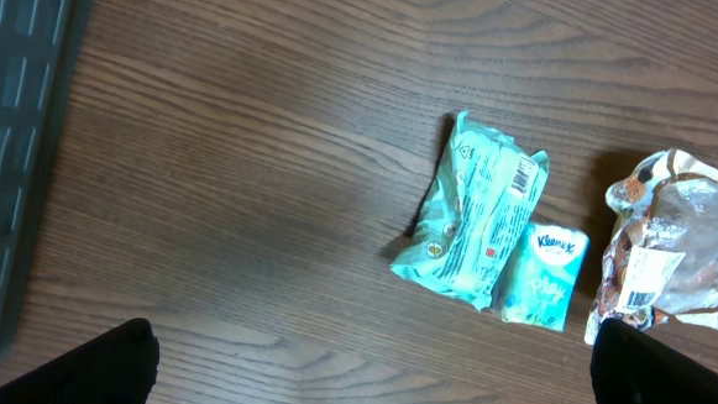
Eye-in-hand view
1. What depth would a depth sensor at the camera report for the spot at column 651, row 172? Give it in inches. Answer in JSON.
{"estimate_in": 11.1}
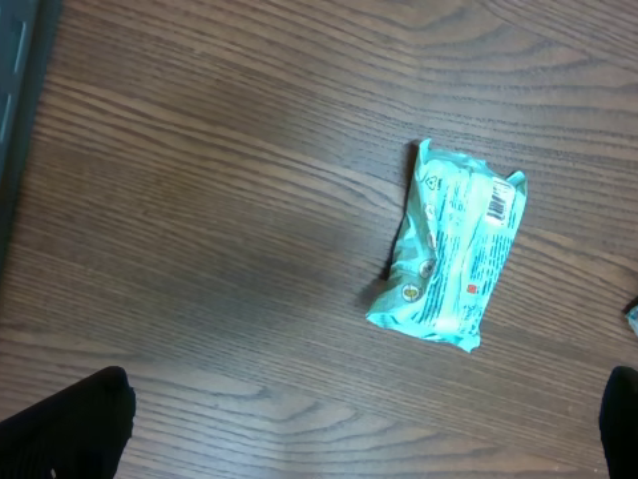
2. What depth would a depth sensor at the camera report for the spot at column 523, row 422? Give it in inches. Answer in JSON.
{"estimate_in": 12.3}
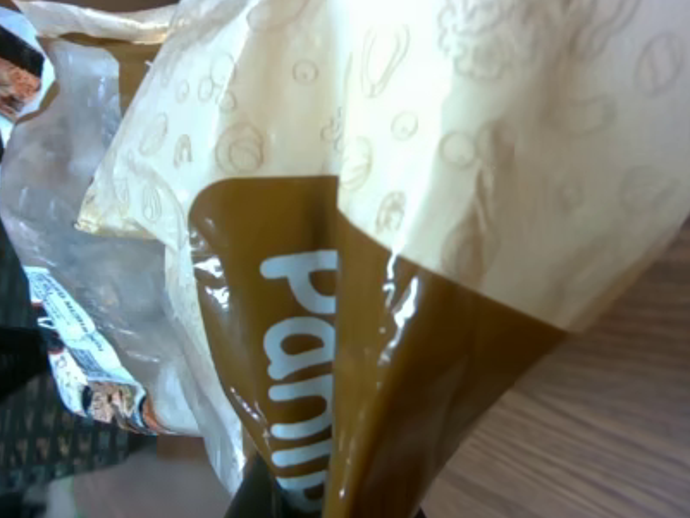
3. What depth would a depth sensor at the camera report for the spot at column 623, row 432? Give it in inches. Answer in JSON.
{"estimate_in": 12.0}
